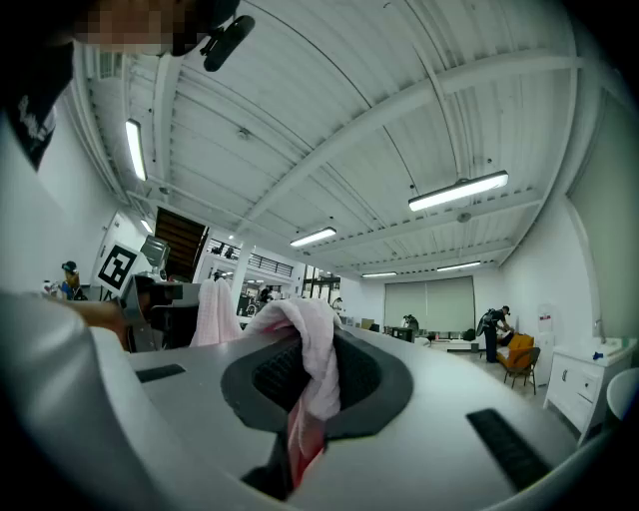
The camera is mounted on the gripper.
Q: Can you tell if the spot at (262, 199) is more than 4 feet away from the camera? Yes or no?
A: Yes.
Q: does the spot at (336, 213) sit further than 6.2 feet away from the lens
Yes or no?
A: Yes.
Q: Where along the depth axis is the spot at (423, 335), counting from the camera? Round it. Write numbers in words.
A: Fourteen feet.
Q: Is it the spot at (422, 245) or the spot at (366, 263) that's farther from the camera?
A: The spot at (366, 263).
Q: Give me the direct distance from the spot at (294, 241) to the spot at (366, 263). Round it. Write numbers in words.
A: Nine feet.
